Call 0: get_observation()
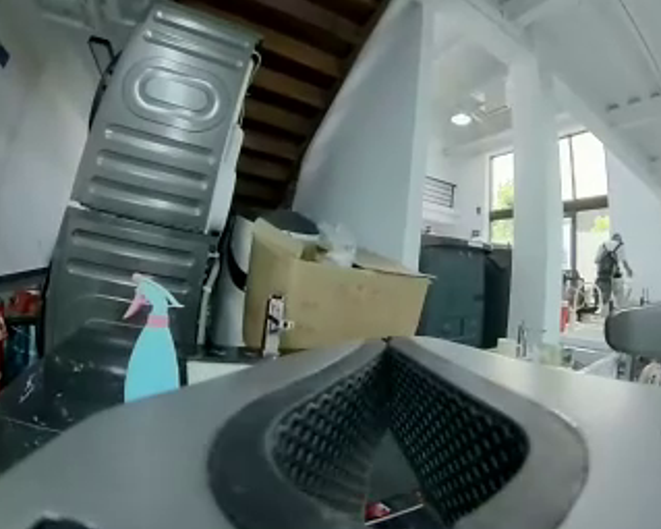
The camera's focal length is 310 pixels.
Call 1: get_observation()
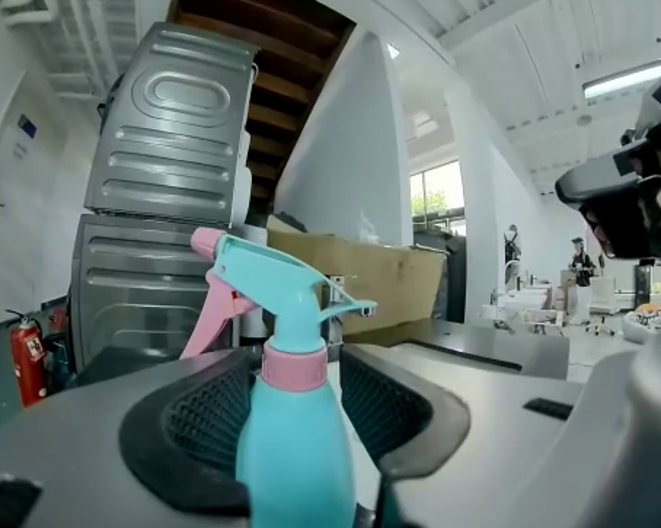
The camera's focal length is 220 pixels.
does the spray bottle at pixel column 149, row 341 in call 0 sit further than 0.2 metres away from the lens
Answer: Yes
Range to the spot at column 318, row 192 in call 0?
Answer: Approximately 2.43 metres
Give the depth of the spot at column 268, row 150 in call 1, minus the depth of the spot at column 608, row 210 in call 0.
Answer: -2.89 metres
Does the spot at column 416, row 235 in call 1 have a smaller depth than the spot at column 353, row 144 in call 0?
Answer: Yes
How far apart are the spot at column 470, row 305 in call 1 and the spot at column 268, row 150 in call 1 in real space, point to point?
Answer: Approximately 2.14 metres
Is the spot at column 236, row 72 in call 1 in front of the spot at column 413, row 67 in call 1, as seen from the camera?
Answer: Yes
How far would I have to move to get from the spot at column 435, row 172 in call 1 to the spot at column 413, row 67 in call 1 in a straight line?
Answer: Approximately 3.23 metres
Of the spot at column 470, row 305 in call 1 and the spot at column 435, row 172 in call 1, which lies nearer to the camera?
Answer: The spot at column 470, row 305 in call 1
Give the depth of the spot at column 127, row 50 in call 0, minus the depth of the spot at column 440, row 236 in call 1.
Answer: -0.62 metres
